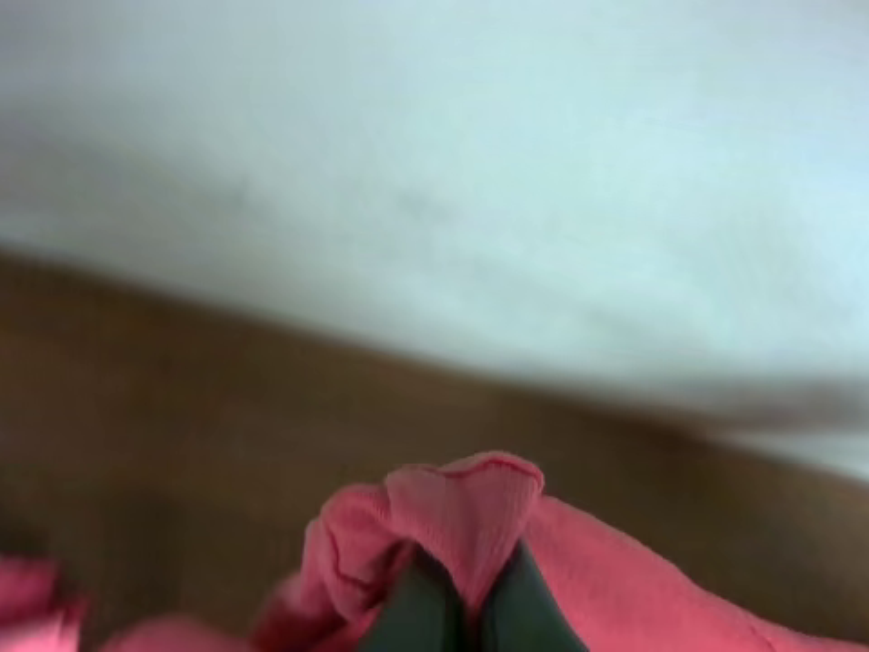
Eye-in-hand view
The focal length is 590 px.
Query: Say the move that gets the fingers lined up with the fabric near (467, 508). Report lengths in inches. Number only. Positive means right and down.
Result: (0.0, -0.4)
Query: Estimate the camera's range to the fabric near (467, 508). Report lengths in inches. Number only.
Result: 3.4
